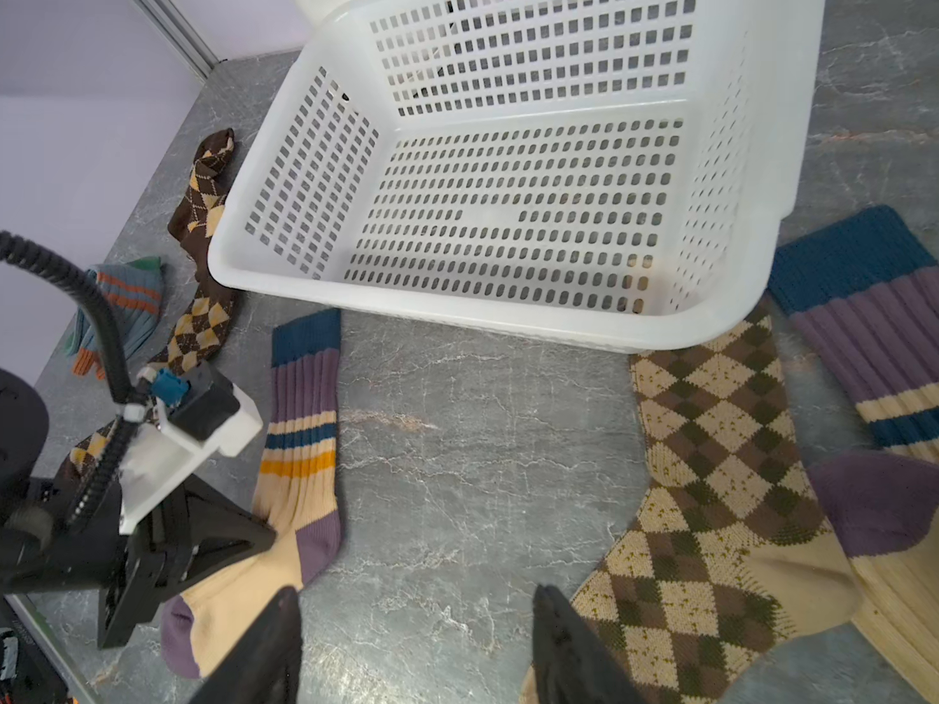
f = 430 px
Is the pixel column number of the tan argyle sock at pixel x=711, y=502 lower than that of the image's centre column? no
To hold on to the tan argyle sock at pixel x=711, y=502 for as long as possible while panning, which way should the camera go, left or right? right
